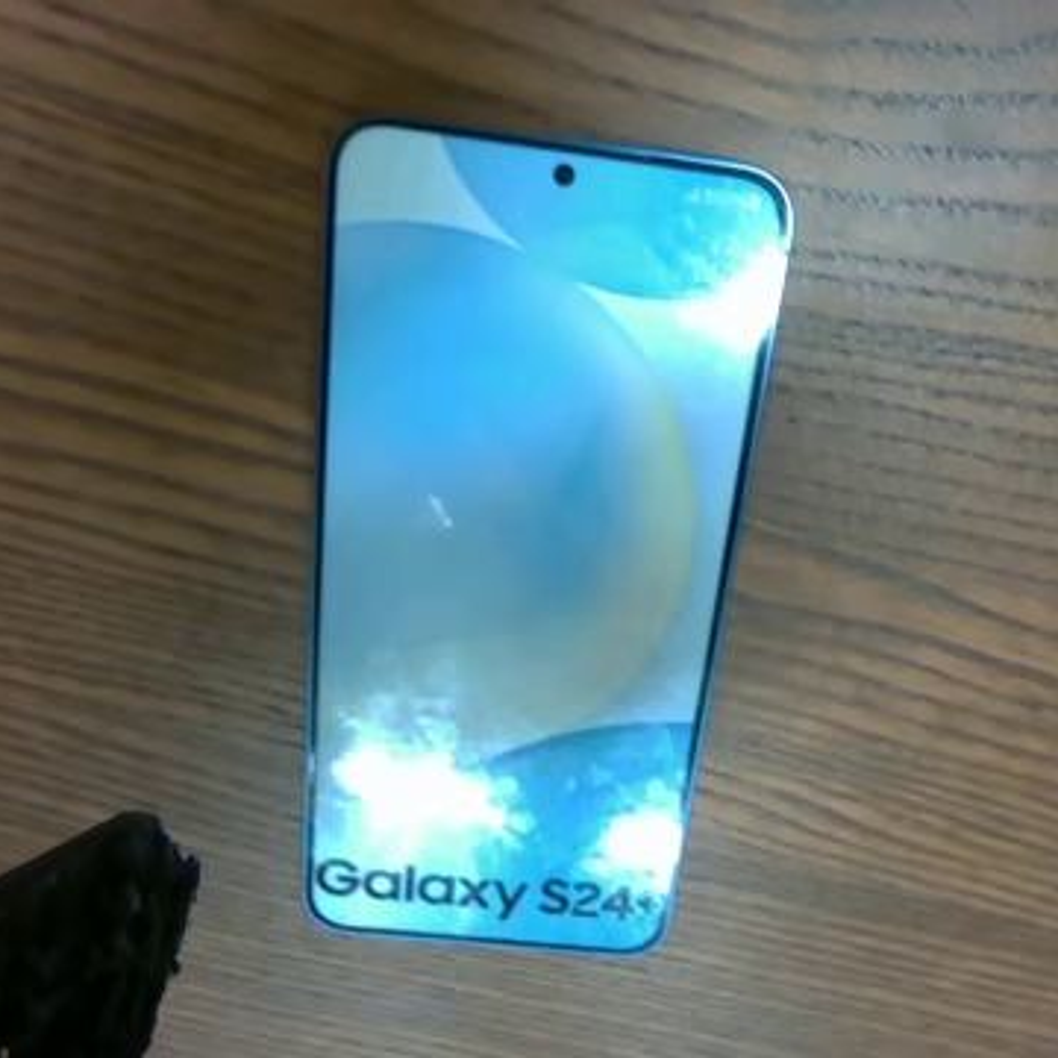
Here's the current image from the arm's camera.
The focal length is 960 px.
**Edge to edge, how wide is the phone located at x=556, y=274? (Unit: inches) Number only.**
2.9

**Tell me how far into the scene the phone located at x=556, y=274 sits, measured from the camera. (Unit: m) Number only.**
0.156

